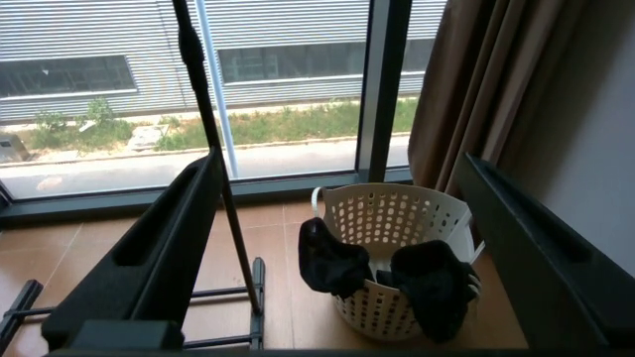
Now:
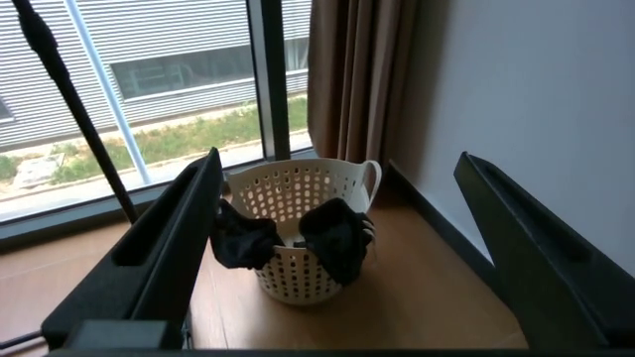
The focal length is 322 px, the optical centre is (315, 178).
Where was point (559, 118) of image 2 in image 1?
out of view
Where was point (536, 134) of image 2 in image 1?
out of view
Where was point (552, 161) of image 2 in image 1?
out of view
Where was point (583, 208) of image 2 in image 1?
out of view
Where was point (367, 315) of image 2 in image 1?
out of view
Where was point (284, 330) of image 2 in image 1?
out of view
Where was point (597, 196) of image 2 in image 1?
out of view
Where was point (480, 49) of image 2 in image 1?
out of view
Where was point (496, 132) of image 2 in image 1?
out of view
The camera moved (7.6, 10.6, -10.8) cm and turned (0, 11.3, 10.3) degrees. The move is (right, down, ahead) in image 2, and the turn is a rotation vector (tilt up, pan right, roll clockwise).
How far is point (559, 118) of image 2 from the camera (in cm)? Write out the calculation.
In image 1: out of view, so can't triangulate
Depth ~ 76.2 cm
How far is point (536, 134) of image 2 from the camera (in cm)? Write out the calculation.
In image 1: out of view, so can't triangulate
Depth ~ 82.8 cm
